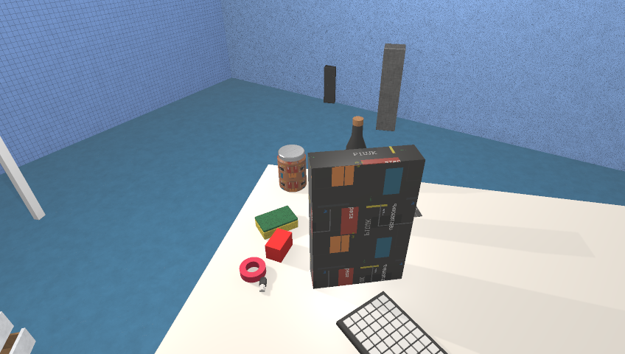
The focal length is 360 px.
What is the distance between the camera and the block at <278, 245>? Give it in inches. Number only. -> 34
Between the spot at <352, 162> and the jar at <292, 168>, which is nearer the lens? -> spot at <352, 162>
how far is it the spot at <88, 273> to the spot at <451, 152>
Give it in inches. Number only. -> 99
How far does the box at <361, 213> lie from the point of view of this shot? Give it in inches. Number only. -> 27
